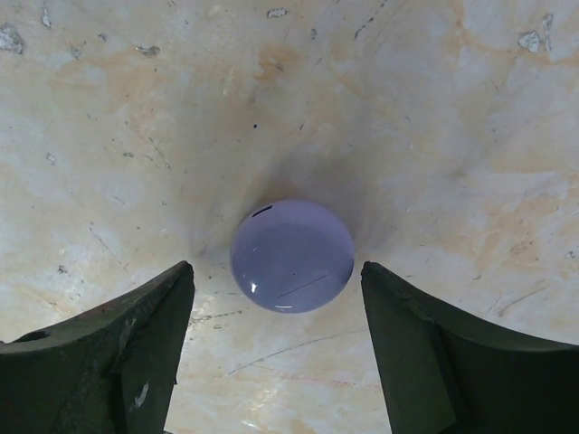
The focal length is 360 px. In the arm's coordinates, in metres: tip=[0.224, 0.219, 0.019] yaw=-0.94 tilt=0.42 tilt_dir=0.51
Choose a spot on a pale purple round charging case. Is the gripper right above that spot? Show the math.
Pale purple round charging case: pixel (292, 249)
Going straight down, the gripper lands at: (280, 267)
Offset right in the image ≈ 0.003 m
Offset up in the image ≈ 0.016 m
Image right, in the arm's axes = (cos(yaw), sin(yaw)) = (cos(-0.94), sin(-0.94)) = (0.590, -0.808)
Image up, in the arm's axes = (-sin(yaw), cos(yaw)) = (0.808, 0.590)
Move = offset right * image right + offset up * image up = 0.003 * (0.590, -0.808) + 0.016 * (0.808, 0.590) = (0.015, 0.007) m
Goal = tip + move = (0.224, 0.219) + (0.015, 0.007) = (0.239, 0.226) m
Distance to move = sqrt(0.015^2 + 0.007^2) = 0.017 m
Lined up (within 0.02 m)? 0.017 < 0.02, so yes
